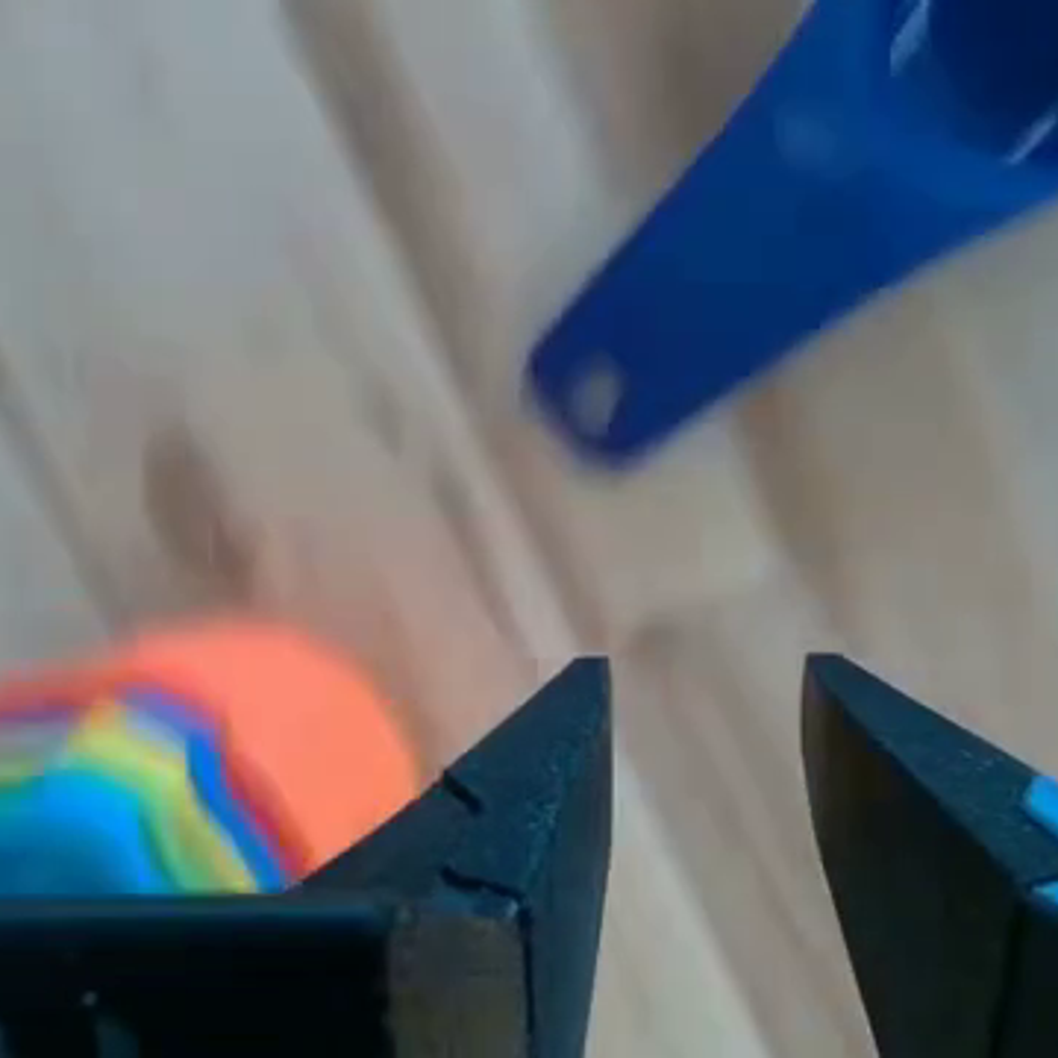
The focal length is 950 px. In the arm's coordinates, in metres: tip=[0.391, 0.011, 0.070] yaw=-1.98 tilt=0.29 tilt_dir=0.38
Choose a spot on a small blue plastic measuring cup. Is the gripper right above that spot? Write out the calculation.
Small blue plastic measuring cup: pixel (903, 180)
Where the gripper would land: (765, 568)
Error right in the image ≈ 0.022 m
Error up in the image ≈ 0.066 m
Image right, in the arm's axes = (cos(yaw), sin(yaw)) = (cos(-1.98), sin(-1.98)) = (-0.398, -0.917)
Image up, in the arm's axes = (-sin(yaw), cos(yaw)) = (0.917, -0.398)
Move = error right * image right + error up * image up = 0.022 * (-0.398, -0.917) + 0.066 * (0.917, -0.398) = (0.052, -0.046) m
New position = tip + move = (0.391, 0.011) + (0.052, -0.046) = (0.443, -0.035) m
Length of the move = sqrt(0.052^2 + (-0.046)^2) = 0.069 m
Lined up (within 0.02 m)? 0.069 >= 0.02, so no
